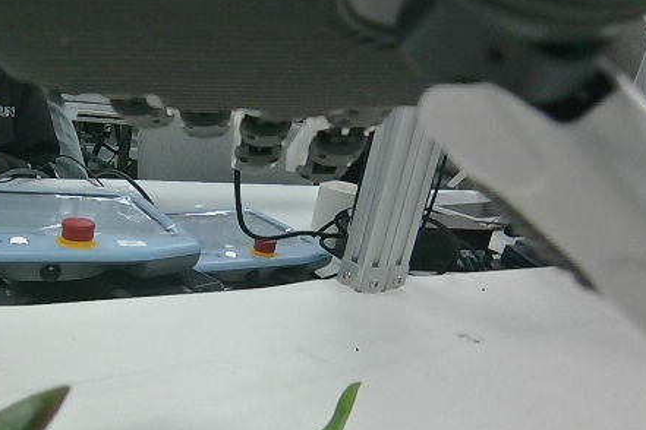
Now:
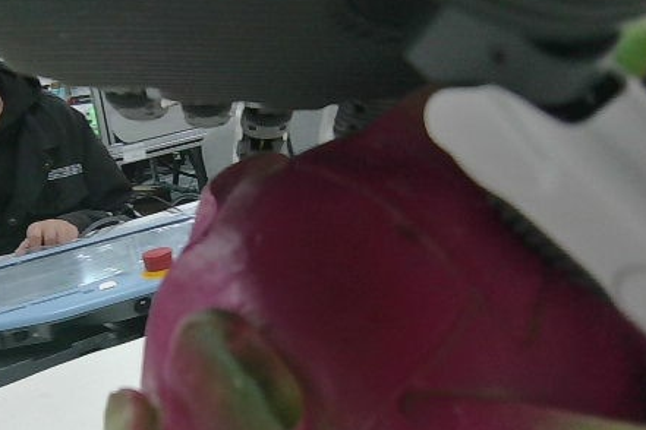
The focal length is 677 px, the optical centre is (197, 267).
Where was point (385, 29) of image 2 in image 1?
on the gripper
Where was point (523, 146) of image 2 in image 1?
moved
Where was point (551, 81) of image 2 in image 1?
on the gripper
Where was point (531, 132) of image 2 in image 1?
moved
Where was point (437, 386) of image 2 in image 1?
out of view
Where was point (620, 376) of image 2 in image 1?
out of view
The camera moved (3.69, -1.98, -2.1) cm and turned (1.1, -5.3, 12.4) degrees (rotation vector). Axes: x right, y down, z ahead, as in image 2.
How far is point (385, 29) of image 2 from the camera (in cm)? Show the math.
Same point in image 1: it moves with the camera, so can't triangulate
Estimated depth ≈ 8.3 cm
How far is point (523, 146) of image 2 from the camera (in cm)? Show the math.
Same point in image 1: it moved, so can't triangulate
Estimated depth ≈ 7.7 cm
